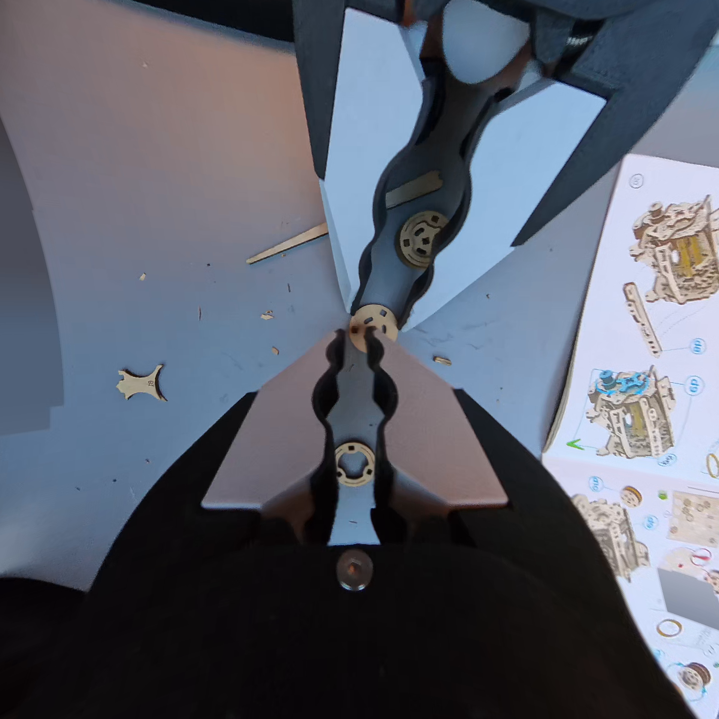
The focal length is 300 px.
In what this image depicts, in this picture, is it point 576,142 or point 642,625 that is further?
point 642,625

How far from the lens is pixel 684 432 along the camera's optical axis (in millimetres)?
155

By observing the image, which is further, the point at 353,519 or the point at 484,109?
the point at 353,519

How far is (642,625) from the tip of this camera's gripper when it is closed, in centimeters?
23.5

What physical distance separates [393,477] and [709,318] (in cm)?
19.2

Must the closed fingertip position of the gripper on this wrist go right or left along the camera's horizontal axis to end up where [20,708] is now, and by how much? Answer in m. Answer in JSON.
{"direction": "left", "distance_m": 0.194}

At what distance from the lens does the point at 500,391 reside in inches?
6.35

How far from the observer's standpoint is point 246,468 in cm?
7.2

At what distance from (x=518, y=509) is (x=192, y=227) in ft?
0.59

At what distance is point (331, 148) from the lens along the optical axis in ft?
0.31

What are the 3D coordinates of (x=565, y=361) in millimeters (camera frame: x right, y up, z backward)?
(108, -1, -158)

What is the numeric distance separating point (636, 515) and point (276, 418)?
20.2cm

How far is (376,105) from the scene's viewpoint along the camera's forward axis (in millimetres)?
85

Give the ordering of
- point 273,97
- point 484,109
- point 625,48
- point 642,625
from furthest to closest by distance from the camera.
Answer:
point 642,625, point 273,97, point 484,109, point 625,48

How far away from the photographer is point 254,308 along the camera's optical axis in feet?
0.52

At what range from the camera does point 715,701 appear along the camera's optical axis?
0.18 metres

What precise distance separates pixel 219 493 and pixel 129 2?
0.23m

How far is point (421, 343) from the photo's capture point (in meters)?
0.16

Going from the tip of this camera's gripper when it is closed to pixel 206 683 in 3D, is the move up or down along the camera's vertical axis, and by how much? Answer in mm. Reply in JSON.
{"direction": "down", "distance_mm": 55}

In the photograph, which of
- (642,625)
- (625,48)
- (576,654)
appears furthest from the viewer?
(642,625)

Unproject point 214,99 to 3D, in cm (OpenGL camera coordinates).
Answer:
(-7.0, 12.6, -14.7)

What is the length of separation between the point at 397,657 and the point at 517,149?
0.12 meters

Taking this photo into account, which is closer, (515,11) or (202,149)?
(515,11)

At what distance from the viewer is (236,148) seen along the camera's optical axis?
5.87 inches

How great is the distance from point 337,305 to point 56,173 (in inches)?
6.19

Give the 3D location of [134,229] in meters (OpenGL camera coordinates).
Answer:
(-0.116, 0.067, -0.156)

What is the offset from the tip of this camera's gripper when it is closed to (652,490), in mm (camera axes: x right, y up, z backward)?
(159, -83, -9)
